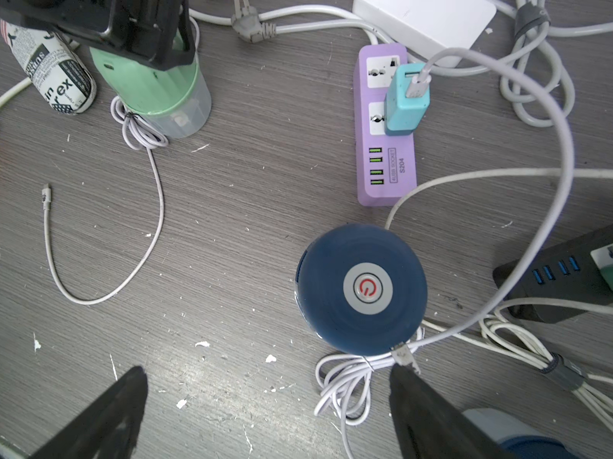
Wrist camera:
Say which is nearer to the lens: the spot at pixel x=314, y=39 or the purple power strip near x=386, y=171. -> The purple power strip near x=386, y=171, I think.
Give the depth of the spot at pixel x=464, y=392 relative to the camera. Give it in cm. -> Estimated at 26.1 centimetres.
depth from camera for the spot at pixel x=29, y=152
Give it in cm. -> Approximately 30.7 centimetres.
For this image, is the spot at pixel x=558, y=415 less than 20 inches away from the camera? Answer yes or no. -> Yes.
